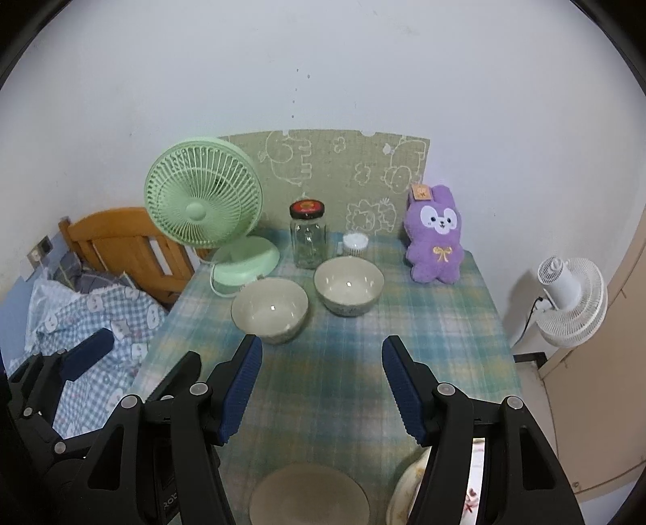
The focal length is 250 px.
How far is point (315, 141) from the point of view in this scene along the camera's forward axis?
492 mm

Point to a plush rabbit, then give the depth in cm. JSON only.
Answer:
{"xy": [436, 236], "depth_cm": 47.7}

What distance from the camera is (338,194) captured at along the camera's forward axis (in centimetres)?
57.3

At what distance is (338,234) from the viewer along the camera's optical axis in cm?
64.2

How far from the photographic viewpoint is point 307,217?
469mm

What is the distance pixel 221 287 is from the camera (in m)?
0.519

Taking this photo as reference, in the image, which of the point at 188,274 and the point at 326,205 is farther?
the point at 188,274

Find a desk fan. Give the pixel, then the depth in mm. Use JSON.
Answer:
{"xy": [203, 199], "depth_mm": 342}

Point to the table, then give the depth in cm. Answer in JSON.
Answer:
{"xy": [444, 355], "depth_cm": 38.0}

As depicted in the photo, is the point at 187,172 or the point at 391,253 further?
the point at 391,253

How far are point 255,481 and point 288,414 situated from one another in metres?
0.116

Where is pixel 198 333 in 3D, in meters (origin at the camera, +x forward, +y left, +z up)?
(0.428, 0.236, -0.108)

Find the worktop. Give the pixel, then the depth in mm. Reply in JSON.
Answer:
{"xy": [334, 383], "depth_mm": 359}

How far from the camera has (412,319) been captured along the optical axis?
445mm

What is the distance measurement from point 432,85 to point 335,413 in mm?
629

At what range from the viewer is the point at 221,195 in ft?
1.137

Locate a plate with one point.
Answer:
(308, 494)

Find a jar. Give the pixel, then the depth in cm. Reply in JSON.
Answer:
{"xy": [308, 235], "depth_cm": 48.5}

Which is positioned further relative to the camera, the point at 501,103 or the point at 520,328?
the point at 520,328

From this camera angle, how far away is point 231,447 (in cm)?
27.7

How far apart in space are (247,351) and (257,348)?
11 mm

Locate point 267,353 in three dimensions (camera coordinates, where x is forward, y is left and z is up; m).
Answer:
(0.400, 0.092, -0.130)

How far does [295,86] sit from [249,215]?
0.990 feet
